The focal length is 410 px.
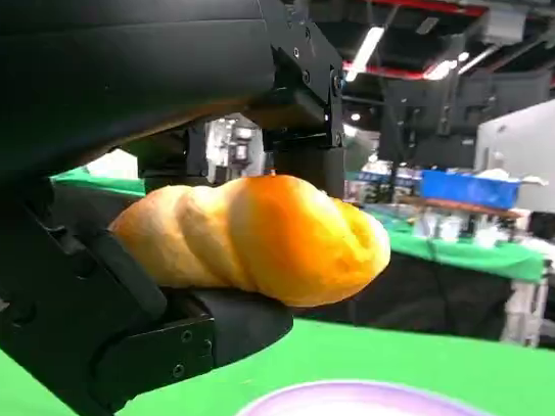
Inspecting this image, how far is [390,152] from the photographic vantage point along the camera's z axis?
251.0cm

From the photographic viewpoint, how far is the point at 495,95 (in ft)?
6.955

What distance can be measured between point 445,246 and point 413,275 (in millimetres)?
99

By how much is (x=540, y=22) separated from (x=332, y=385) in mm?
5367

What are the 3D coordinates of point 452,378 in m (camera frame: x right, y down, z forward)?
(0.165, 0.162, 0.378)

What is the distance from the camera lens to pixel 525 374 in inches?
16.08

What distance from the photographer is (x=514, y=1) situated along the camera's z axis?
159.07 inches

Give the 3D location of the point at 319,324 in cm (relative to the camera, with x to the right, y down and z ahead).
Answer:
(5.1, 14.2, 49.2)

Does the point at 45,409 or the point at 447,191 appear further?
the point at 447,191

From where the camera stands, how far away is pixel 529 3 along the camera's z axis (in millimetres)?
4035

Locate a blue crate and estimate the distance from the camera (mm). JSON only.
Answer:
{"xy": [468, 187], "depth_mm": 1002}

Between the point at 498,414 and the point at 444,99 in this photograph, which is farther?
the point at 444,99

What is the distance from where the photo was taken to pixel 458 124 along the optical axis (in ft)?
7.354

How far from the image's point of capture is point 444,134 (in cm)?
229.2

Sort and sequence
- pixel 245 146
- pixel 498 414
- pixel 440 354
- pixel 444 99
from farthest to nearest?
pixel 444 99, pixel 245 146, pixel 440 354, pixel 498 414

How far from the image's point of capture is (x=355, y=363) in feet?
1.278

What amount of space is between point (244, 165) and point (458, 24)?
4.403 meters

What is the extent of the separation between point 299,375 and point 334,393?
0.065 meters
